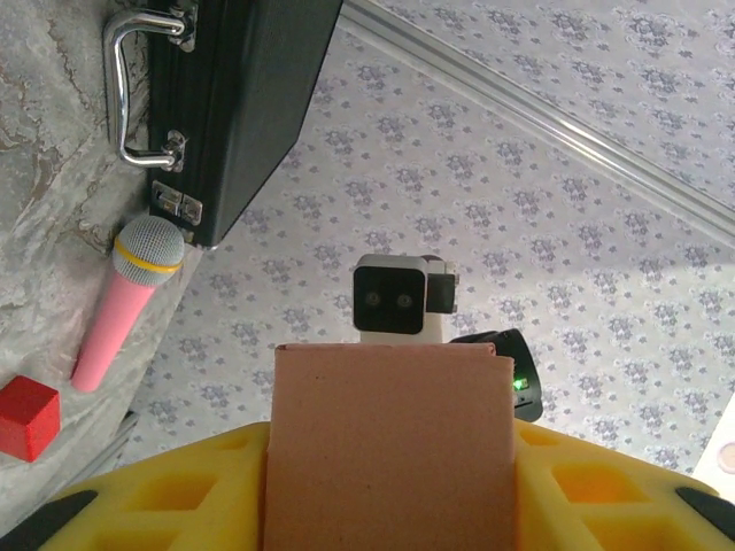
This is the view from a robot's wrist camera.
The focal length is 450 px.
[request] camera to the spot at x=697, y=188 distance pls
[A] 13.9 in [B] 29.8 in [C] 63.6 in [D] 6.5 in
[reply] B
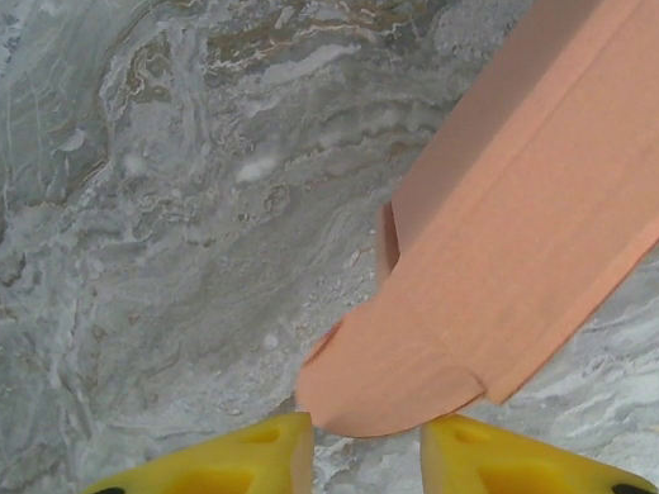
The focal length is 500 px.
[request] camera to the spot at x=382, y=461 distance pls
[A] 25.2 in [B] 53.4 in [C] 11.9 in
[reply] C
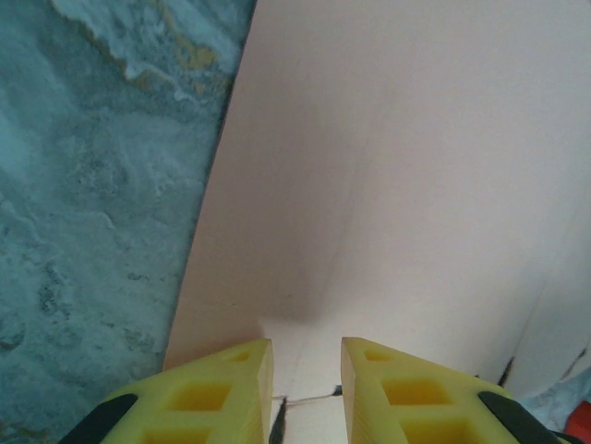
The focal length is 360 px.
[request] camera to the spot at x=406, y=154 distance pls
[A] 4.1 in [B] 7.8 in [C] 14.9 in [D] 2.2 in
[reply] A
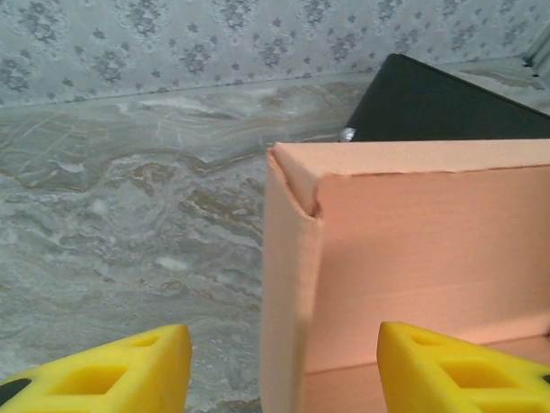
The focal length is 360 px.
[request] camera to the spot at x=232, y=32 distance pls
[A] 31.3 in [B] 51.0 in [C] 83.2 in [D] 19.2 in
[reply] D
